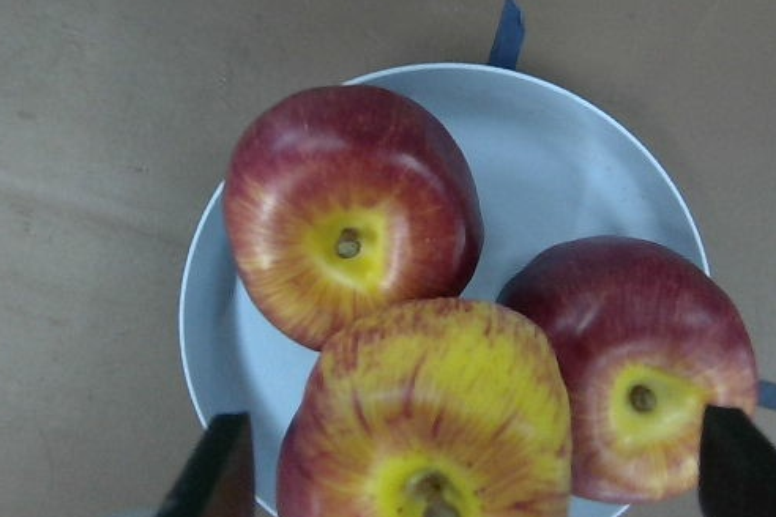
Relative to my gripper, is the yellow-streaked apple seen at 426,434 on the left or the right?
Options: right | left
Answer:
left
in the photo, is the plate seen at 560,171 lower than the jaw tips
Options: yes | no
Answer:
no
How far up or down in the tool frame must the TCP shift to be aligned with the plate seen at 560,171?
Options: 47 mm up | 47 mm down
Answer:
47 mm up
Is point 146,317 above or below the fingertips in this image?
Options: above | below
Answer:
above
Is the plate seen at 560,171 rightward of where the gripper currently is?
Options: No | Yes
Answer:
Yes
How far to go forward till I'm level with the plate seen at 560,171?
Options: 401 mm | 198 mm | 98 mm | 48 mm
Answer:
98 mm
